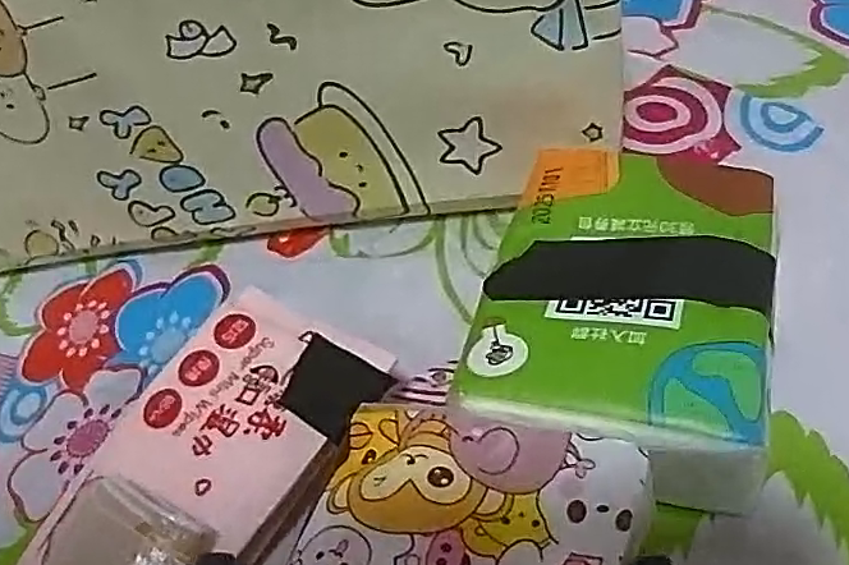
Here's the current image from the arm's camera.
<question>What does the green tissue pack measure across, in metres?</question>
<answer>0.05 metres</answer>
